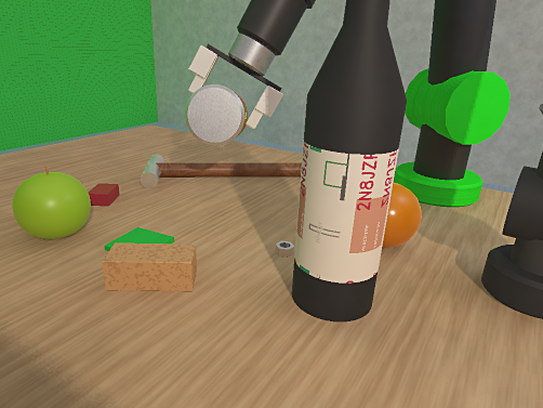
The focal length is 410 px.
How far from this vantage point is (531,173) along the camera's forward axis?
0.372 meters

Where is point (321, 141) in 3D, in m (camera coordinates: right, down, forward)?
(0.038, -0.047, 0.306)

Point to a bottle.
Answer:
(349, 152)

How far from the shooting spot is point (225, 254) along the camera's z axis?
454 mm

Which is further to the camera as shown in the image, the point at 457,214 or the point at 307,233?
the point at 457,214

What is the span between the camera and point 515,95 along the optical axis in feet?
8.261

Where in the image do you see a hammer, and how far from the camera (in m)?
(214, 170), 0.689 m

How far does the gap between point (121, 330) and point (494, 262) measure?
35.0 centimetres

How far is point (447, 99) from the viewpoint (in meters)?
0.567

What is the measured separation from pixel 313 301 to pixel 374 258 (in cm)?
6.5

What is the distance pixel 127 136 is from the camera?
3.133ft

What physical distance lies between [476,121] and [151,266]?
0.486m

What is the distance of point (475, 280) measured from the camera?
0.430 metres

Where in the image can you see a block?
(104, 194)

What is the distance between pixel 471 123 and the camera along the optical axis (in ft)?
1.918

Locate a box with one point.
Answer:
[150, 267]

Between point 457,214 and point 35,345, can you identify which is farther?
point 457,214

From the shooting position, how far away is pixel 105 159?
77.5cm

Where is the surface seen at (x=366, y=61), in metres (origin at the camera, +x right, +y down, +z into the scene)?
(0.066, -0.099, 0.286)

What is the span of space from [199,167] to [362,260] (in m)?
0.416
